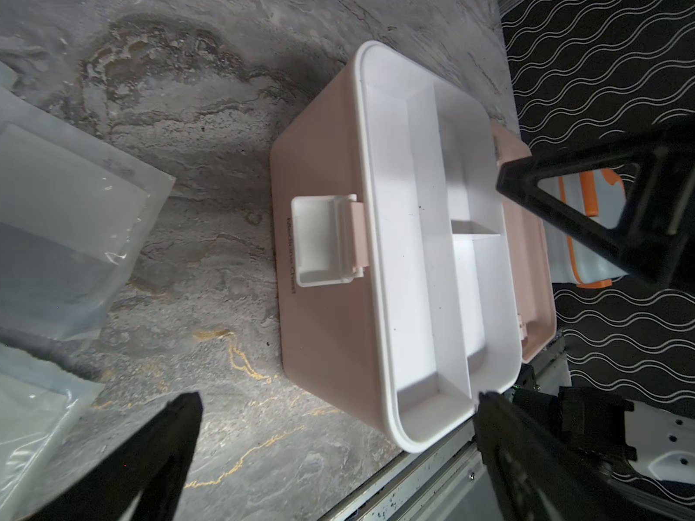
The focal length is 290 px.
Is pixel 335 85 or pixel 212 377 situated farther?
pixel 212 377

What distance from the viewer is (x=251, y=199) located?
24.5 cm

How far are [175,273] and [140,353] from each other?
0.052 m

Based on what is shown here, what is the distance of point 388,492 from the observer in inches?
12.27

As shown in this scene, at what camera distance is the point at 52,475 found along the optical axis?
0.163 meters

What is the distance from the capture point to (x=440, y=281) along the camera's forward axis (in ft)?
0.699

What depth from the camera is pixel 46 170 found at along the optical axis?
0.544ft

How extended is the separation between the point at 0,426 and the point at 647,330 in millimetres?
846

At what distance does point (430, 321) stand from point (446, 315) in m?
0.013

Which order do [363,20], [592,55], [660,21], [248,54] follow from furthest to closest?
[592,55], [660,21], [363,20], [248,54]

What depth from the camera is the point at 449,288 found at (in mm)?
210

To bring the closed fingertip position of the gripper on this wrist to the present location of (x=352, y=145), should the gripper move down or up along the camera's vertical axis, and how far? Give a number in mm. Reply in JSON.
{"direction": "up", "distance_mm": 106}

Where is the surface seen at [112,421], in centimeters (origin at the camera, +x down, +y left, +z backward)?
(9.2, 14.4, -17.9)

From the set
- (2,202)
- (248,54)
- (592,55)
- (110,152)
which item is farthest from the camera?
(592,55)

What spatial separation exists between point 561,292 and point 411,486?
1.798 feet

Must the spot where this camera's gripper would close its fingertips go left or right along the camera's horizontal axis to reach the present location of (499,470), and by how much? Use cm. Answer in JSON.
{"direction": "right", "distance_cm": 4.6}

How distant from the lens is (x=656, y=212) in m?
0.137

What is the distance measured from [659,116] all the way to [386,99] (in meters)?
0.627

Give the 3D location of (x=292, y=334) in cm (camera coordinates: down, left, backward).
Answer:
(5.3, 4.4, -23.1)

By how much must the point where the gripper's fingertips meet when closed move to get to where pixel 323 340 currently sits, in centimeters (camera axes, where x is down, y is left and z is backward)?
(0.3, 1.5, -9.7)

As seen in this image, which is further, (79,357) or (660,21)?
(660,21)

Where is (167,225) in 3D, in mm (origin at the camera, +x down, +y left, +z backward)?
(-23, 129, -205)

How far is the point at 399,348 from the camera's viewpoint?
7.76 inches

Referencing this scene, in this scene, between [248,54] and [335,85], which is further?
[248,54]

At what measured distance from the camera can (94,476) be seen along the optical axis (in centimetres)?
6.4

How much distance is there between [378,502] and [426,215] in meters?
0.273

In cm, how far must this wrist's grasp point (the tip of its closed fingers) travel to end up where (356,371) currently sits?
7.1
